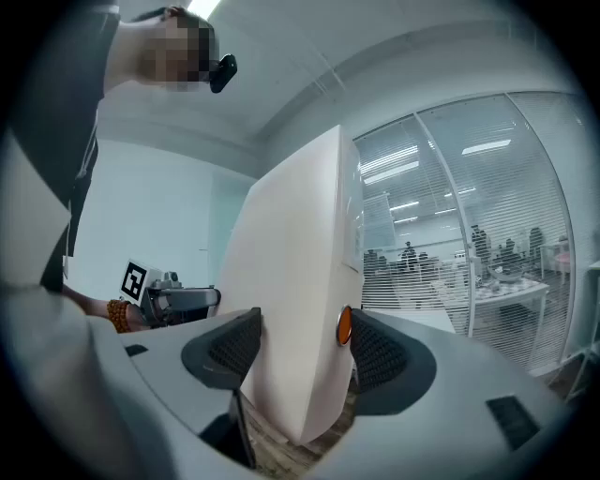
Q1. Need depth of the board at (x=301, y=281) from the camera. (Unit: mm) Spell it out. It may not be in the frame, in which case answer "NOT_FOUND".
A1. ninety-four millimetres

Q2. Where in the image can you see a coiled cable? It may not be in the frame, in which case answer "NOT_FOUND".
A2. NOT_FOUND

